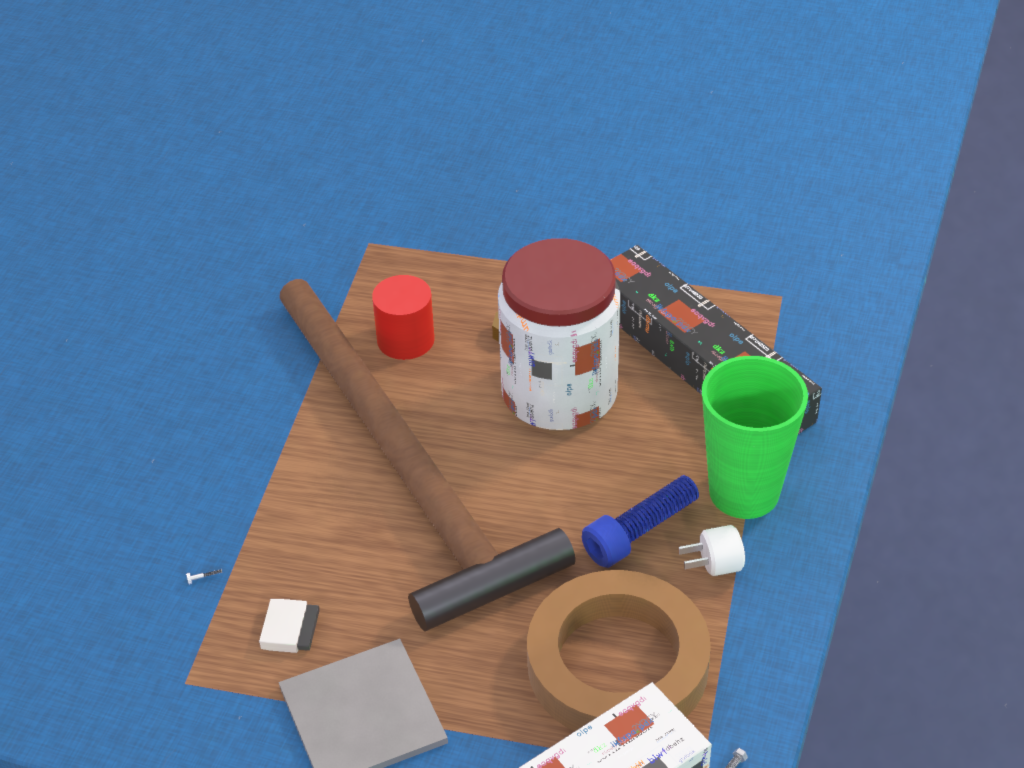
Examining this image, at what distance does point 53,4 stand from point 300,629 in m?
0.793

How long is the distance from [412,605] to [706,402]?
23.1 cm

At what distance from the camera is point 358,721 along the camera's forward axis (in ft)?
3.604

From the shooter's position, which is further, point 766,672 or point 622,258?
point 622,258

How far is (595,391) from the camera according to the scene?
1251mm

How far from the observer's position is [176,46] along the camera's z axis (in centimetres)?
162.1

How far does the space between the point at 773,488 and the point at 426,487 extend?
0.766ft

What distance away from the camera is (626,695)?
1086 mm

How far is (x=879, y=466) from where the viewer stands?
2172 millimetres

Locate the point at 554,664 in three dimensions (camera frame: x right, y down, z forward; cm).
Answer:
(2.6, 17.4, 110.3)

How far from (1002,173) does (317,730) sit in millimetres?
1759

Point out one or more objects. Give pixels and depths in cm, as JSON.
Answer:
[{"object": "plug", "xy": [717, 551], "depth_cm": 116.1}]

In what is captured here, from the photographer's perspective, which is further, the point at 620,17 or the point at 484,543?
the point at 620,17

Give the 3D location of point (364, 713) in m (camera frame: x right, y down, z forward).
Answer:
(-0.091, 0.204, 1.102)

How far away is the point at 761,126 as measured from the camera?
1.518 m

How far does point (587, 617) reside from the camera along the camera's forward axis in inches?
45.30

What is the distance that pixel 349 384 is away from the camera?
1.281 m

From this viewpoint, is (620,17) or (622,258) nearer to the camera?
(622,258)
